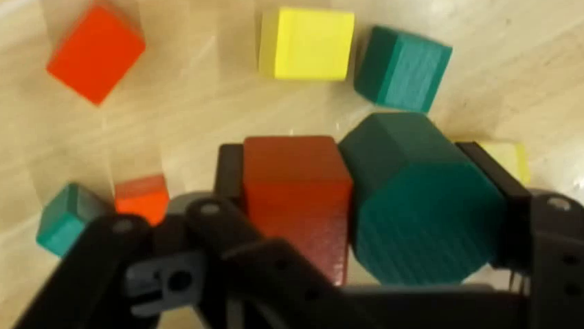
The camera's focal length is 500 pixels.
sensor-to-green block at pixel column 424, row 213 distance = 13.0 cm.
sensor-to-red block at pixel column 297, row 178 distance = 12.9 cm.
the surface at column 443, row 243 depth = 13.4 cm.
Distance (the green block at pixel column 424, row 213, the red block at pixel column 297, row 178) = 3.3 cm.
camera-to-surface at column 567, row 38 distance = 33.9 cm.
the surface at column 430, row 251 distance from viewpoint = 13.4 cm.
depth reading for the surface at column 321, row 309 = 8.0 cm.
